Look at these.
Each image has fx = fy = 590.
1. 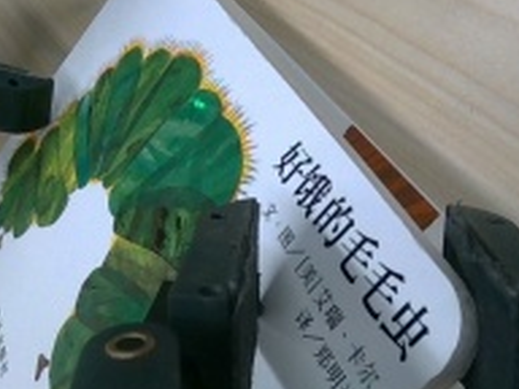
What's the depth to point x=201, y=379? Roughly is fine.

73 mm

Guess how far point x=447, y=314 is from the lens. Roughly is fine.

78 mm

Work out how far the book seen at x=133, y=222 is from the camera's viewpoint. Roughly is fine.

158 mm

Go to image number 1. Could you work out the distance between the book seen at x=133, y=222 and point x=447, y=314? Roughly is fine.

99 mm

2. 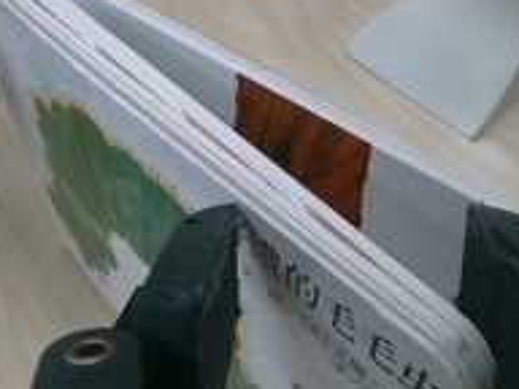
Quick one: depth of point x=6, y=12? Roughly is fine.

158 mm

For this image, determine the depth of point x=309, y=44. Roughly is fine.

297 mm

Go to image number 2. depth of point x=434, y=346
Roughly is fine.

77 mm

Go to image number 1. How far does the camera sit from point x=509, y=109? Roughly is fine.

154 mm

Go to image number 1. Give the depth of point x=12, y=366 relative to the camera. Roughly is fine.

180 mm

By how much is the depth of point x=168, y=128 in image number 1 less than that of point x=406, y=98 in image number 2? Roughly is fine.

105 mm

